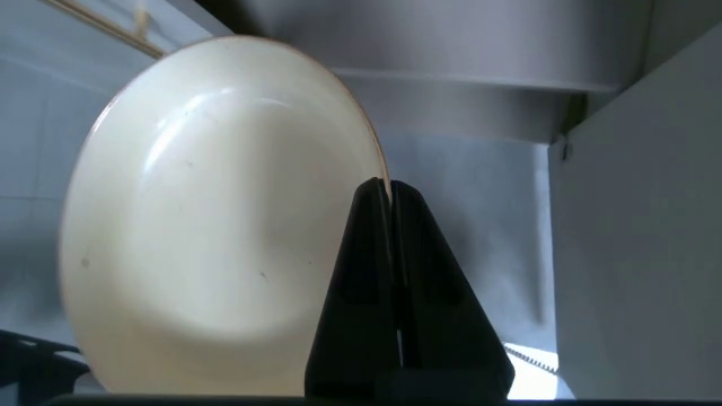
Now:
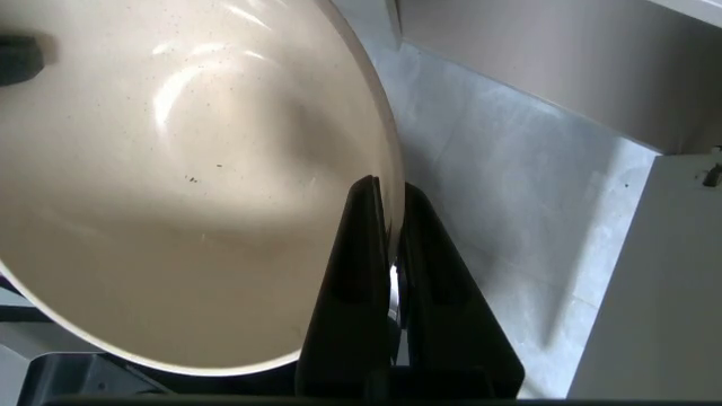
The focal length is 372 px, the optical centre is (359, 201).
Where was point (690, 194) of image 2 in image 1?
[560, 168]
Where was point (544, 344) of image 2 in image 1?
[538, 322]
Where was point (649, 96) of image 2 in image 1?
[523, 111]
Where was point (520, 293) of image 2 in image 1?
[502, 284]
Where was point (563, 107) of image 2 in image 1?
[469, 135]
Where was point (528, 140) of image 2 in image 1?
[468, 164]
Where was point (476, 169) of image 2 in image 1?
[437, 196]
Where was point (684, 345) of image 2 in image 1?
[576, 270]
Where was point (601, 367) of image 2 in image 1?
[560, 315]
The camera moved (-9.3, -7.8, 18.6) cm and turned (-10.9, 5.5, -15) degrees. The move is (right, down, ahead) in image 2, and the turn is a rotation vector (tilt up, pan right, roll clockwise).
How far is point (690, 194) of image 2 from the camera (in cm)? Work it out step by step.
In image 1: (560, 168)
Lens distortion: small
Corrected for the turn = (560, 168) rotated by (10.9, -5.5, 15) degrees = (531, 147)
Disparity in x = 531 - 690 = -159 px
Pixels from centre = 531 - 359 = 172 px
Depth = (focal length * move right - pixels from centre * move ahead) / disparity = (372 * (-9.3) - 172 * 18.6) / (-159) = (-3459.6 - 3199.2) / (-159) = -6658.8 / (-159) = 41.9 cm
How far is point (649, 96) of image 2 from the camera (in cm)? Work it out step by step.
In image 1: (523, 111)
Lens distortion: small
Corrected for the turn = (523, 111) rotated by (10.9, -5.5, 15) degrees = (517, 81)
Disparity in x = 517 - 649 = -132 px
Pixels from centre = 517 - 359 = 158 px
Depth = (focal length * move right - pixels from centre * move ahead) / disparity = (372 * (-9.3) - 158 * 18.6) / (-132) = (-3459.6 - 2938.8) / (-132) = -6398.4 / (-132) = 48.5 cm
